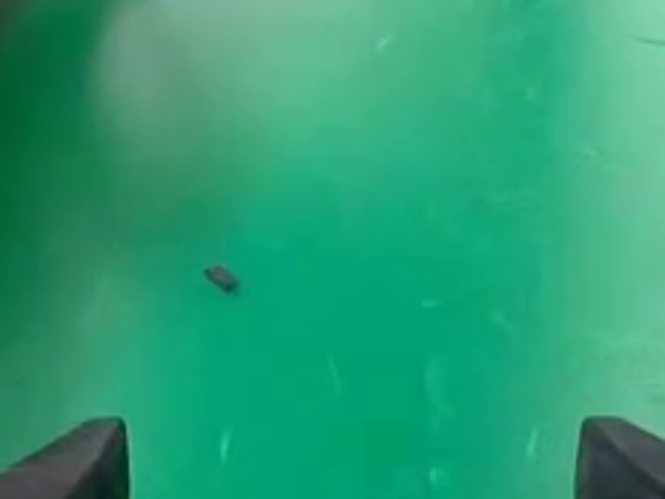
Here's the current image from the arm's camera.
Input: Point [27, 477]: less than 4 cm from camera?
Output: No
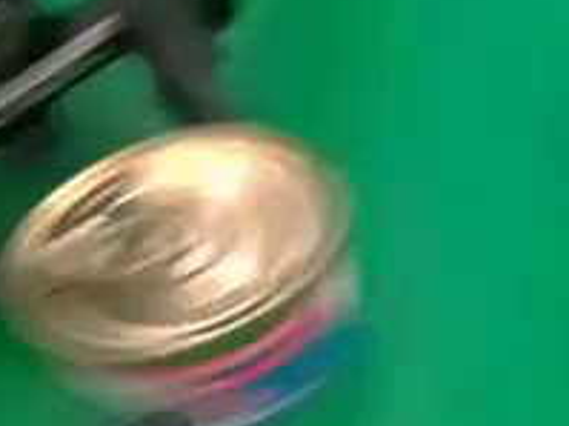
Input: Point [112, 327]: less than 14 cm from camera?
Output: No
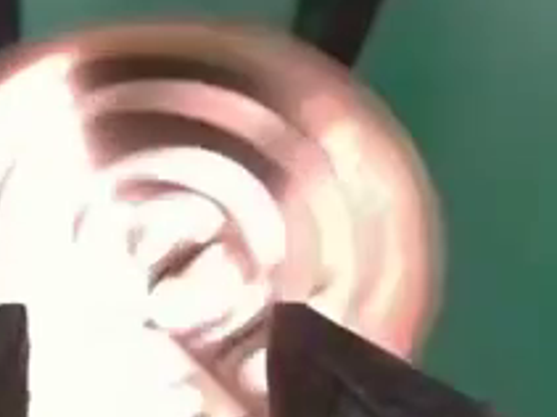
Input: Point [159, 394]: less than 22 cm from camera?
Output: Yes
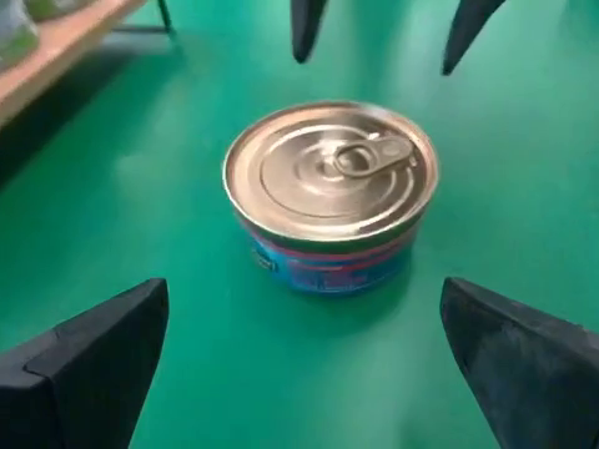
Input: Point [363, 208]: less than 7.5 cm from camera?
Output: No
